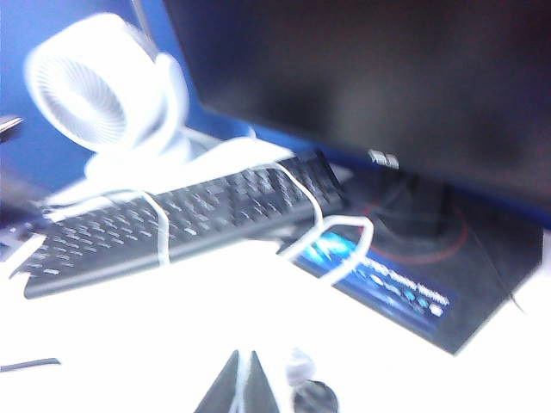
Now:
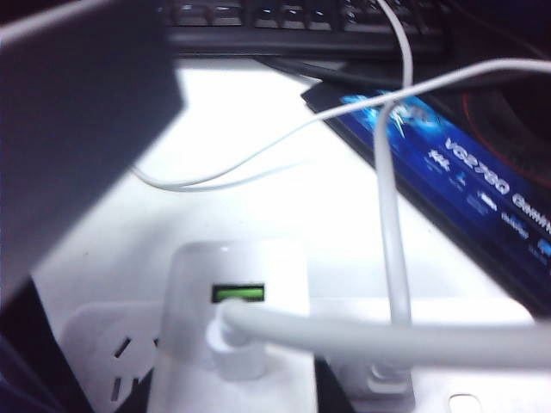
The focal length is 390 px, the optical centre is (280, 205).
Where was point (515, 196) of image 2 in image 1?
[391, 274]
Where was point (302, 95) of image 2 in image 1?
[276, 253]
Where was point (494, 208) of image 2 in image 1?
[381, 284]
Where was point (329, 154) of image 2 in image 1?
[295, 280]
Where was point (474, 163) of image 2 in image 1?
[368, 262]
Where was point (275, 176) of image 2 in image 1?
[270, 300]
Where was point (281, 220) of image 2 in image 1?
[277, 322]
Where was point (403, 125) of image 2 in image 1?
[329, 254]
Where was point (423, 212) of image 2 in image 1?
[348, 296]
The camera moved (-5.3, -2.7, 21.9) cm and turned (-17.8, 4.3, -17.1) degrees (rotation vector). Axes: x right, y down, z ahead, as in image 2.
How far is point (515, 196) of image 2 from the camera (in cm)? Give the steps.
Match in image 1: (391, 274)
Lens distortion: small
With the camera's turn undone = (391, 274) rotated by (17.8, -4.3, 17.1) degrees = (352, 178)
Parallax in x = 352 - 515 = -163 px
Pixels from centre = 352 - 280 = 72 px
Depth = (focal length · move right - pixels from centre · move ahead) / parallax = (390 · (-5.3) - 72 · 21.9) / (-163) = (-2067 - 1576.8) / (-163) = -3643.8 / (-163) = 22.4 cm
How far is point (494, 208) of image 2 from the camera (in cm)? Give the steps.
Match in image 1: (381, 284)
Lens distortion: small
With the camera's turn undone = (381, 284) rotated by (17.8, -4.3, 17.1) degrees = (340, 184)
Parallax in x = 340 - 494 = -154 px
Pixels from centre = 340 - 280 = 60 px
Depth = (focal length · move right - pixels from centre · move ahead) / parallax = (390 · (-5.3) - 60 · 21.9) / (-154) = (-2067 - 1314) / (-154) = -3381 / (-154) = 22.0 cm
